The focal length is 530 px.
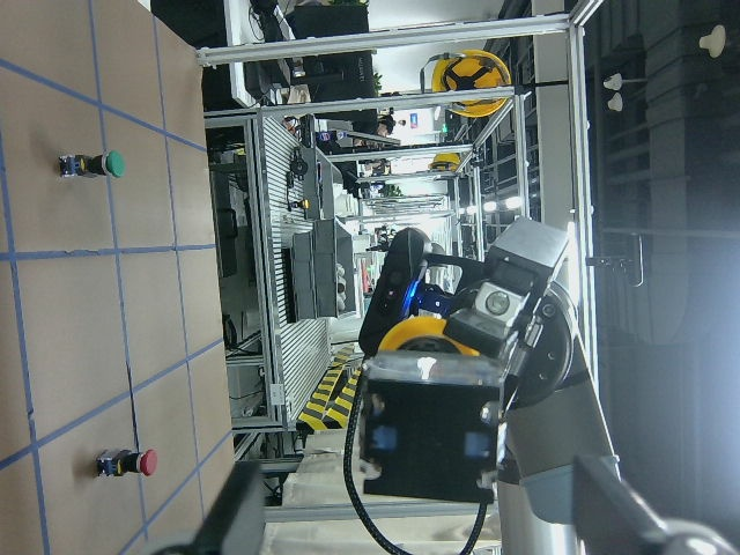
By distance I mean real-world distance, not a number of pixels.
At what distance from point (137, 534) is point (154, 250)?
50.4 cm

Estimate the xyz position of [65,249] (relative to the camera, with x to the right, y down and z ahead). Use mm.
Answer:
(-446, -39, 769)

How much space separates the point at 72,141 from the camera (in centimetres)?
80.0

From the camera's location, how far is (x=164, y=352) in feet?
3.442

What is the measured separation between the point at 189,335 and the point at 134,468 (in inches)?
14.13

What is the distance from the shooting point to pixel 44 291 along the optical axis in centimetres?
72.6

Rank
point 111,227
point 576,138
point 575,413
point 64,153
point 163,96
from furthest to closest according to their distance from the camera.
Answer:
point 576,138 → point 163,96 → point 111,227 → point 64,153 → point 575,413

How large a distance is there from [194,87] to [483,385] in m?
1.263

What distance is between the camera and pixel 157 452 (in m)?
1.000

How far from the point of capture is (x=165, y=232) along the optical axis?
1080 mm

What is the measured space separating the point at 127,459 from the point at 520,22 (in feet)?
3.866

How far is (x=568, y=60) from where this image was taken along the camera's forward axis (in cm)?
128.8

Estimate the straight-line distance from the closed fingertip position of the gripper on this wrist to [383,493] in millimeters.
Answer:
27

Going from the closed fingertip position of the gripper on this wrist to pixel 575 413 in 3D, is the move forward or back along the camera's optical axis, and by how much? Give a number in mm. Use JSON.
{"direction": "forward", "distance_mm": 231}

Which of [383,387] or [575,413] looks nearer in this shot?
[383,387]

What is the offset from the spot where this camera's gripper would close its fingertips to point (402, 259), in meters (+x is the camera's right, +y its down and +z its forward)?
(0.005, -0.069, 0.169)

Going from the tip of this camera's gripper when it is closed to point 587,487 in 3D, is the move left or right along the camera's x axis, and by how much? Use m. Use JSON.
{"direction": "right", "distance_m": 0.043}

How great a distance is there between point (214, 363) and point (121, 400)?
386mm

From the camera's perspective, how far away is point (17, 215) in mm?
681

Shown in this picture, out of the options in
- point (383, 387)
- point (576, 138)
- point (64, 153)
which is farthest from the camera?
point (576, 138)

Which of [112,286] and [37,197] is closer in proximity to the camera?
[37,197]

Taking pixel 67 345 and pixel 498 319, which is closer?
pixel 498 319

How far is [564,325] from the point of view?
321mm

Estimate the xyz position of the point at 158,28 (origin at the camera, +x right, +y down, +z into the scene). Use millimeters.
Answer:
(-440, -506, 1087)

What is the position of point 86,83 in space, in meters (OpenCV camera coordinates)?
(-0.452, -0.302, 0.835)

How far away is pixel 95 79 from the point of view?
2.820 ft

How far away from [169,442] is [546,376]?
92.3 centimetres
